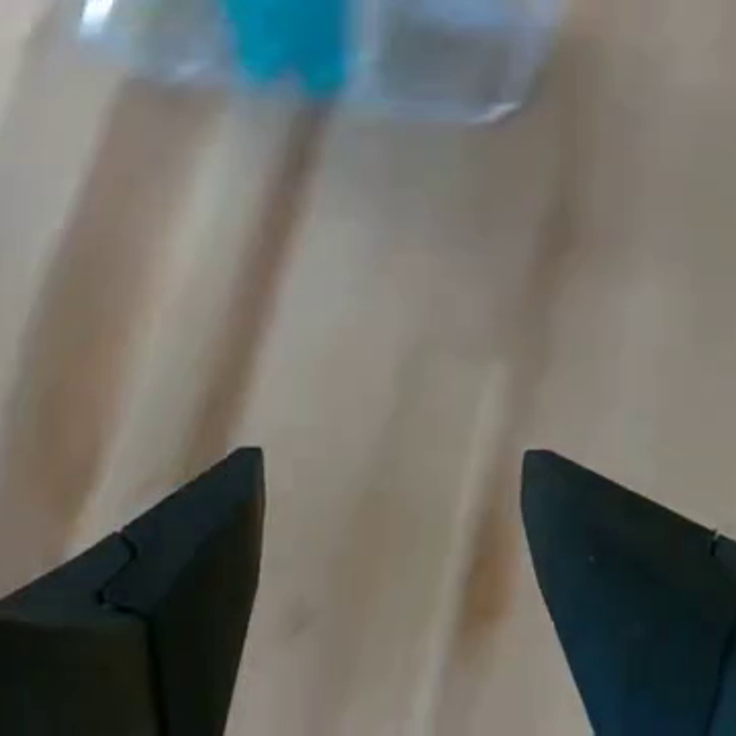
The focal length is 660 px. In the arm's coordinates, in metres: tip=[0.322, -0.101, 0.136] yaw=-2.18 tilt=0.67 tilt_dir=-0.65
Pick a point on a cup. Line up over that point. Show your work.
Cup: pixel (326, 52)
Spot straight below the gripper: (349, 542)
Gap right in the image: about -0.010 m
Gap up in the image: about 0.171 m
Image right, in the arm's axes = (cos(yaw), sin(yaw)) = (cos(-2.18), sin(-2.18)) = (-0.572, -0.820)
Image up, in the arm's axes = (-sin(yaw), cos(yaw)) = (0.820, -0.572)
Move = gap right * image right + gap up * image up = -0.010 * (-0.572, -0.820) + 0.171 * (0.820, -0.572) = (0.146, -0.090) m
Target = tip + move = (0.322, -0.101) + (0.146, -0.090) = (0.468, -0.191) m
Distance to move = sqrt(0.146^2 + (-0.090)^2) = 0.172 m
Lined up before the move (within 0.02 m)? 0.172 >= 0.02, so no
